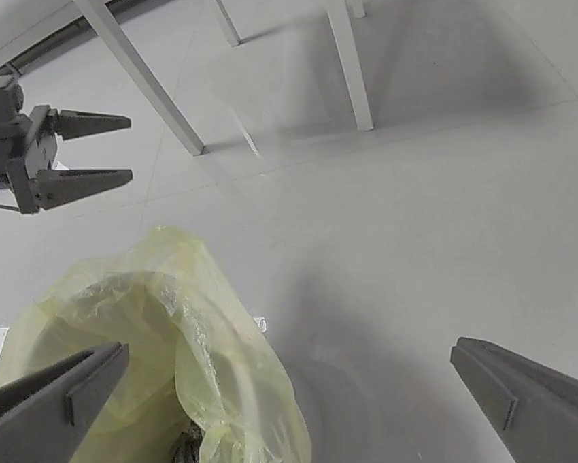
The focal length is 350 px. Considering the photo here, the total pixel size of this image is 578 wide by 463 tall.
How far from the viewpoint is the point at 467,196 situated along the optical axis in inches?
17.60

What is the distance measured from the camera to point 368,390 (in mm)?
388

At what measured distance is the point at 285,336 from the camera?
450mm

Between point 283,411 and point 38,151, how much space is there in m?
0.276

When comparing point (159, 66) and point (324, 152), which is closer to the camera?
point (324, 152)

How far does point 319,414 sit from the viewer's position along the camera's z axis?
0.393 meters

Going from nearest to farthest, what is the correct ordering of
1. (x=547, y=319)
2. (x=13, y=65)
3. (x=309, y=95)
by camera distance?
1. (x=547, y=319)
2. (x=309, y=95)
3. (x=13, y=65)

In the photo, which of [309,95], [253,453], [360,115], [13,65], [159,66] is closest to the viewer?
[253,453]

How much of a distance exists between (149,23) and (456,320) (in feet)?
4.508

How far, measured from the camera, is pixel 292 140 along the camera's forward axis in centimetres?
60.2

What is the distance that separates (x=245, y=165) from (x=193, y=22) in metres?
0.723

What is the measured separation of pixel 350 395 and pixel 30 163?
39.6cm

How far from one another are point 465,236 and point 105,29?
581 mm

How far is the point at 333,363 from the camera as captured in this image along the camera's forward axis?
41.6 centimetres

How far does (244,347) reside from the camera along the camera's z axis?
17.5 cm

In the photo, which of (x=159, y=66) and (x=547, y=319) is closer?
(x=547, y=319)

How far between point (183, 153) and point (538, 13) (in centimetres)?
80.1

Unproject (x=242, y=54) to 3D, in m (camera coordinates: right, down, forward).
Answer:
(-0.116, -0.432, 0.794)

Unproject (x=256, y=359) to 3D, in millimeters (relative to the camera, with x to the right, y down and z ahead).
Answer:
(-16, 64, 174)

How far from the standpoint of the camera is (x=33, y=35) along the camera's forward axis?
3.957 feet

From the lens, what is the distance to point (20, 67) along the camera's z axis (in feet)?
4.899

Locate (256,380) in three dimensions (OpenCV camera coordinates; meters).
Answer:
(-0.015, 0.069, 0.159)

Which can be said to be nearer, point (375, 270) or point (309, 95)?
point (375, 270)
